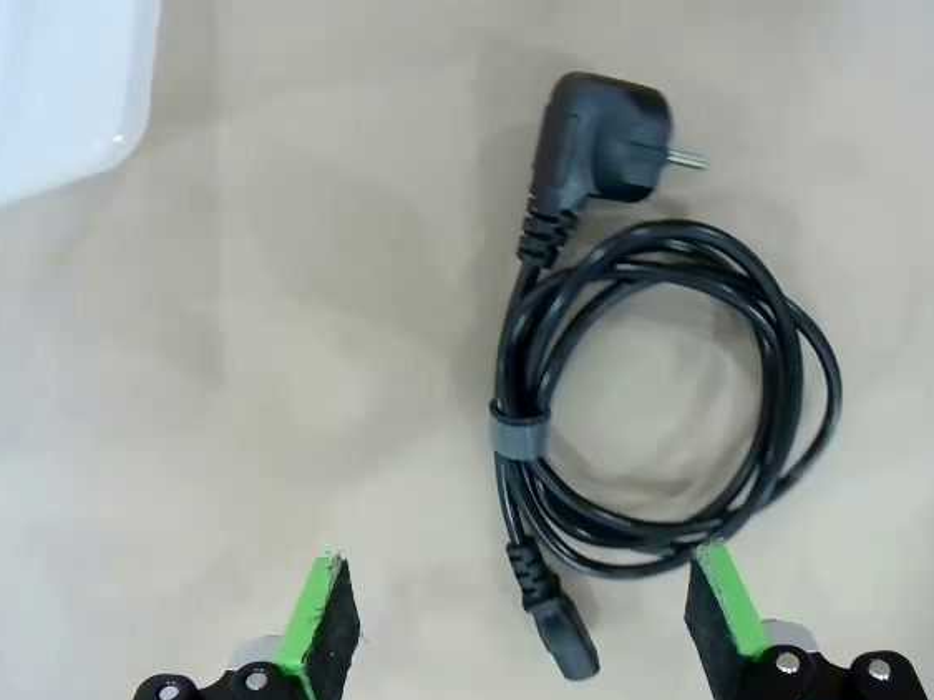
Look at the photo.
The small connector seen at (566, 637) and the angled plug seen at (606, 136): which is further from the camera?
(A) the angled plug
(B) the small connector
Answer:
B
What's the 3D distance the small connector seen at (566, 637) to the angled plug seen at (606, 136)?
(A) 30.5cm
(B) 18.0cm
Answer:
B
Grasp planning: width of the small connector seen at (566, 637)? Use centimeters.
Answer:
1.8cm.
